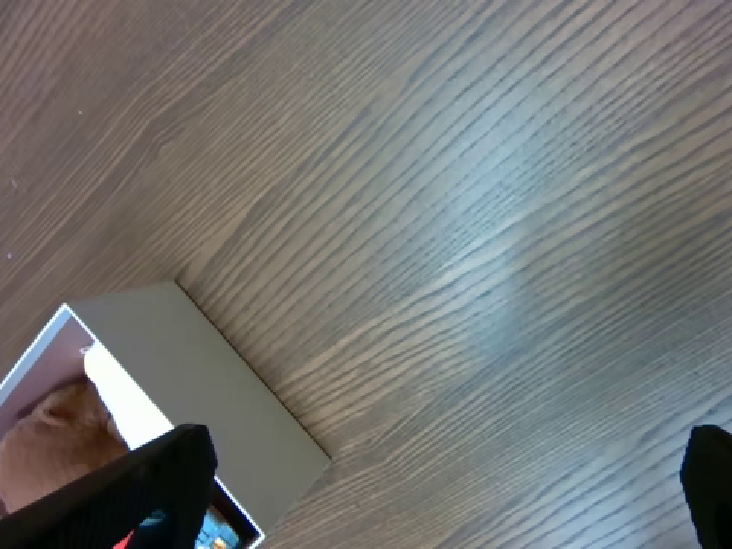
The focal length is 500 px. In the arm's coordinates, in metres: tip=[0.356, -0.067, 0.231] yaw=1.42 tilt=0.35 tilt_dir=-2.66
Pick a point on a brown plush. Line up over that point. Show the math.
Brown plush: pixel (60, 443)
Going straight down, the gripper lands at: (519, 273)
Error right in the picture ≈ -0.323 m
Error up in the picture ≈ -0.126 m
Picture right, in the arm's axes = (cos(yaw), sin(yaw)) = (cos(1.42), sin(1.42)) = (0.150, 0.989)
Picture up, in the arm's axes = (-sin(yaw), cos(yaw)) = (-0.989, 0.150)
Move = error right × picture right + error up × picture up = -0.323 × (0.150, 0.989) + (-0.126) × (-0.989, 0.150) = (0.076, -0.338) m
Target = tip + move = (0.356, -0.067) + (0.076, -0.338) = (0.432, -0.405) m
Distance to move = √(0.076² + (-0.338)²) = 0.346 m
Lined up to begin with (within 0.02 m)? 0.346 ≥ 0.02, so no
